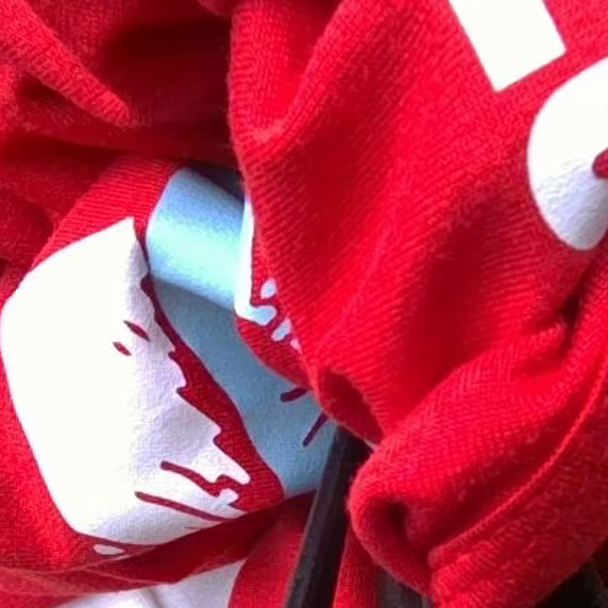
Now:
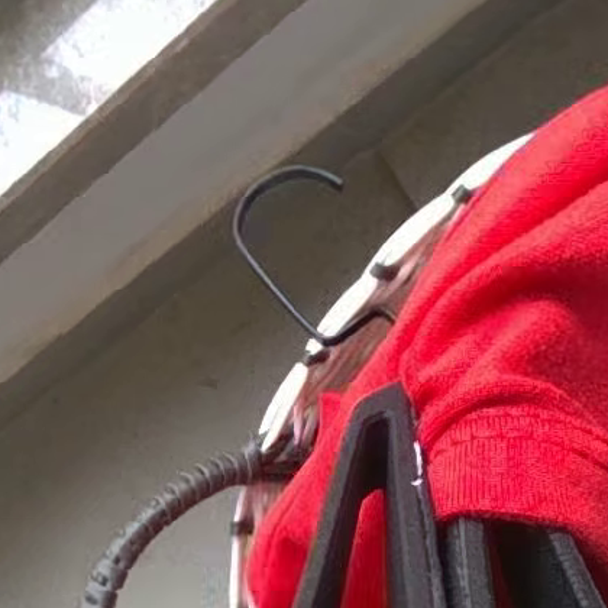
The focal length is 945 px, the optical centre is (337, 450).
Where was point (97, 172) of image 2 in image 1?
out of view
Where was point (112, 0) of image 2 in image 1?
out of view
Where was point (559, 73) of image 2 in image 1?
out of view
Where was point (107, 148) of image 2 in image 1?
out of view
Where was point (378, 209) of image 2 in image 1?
out of view
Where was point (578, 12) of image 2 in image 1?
out of view
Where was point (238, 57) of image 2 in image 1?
out of view
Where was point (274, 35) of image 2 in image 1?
out of view
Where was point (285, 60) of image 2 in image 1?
out of view
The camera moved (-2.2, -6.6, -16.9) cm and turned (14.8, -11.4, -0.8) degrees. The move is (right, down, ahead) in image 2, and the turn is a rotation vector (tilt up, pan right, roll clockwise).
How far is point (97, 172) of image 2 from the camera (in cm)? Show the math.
Match in image 1: out of view, so can't triangulate
Estimated depth ≈ 45.4 cm
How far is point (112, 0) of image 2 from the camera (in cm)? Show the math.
Match in image 1: out of view, so can't triangulate
Estimated depth ≈ 43.0 cm
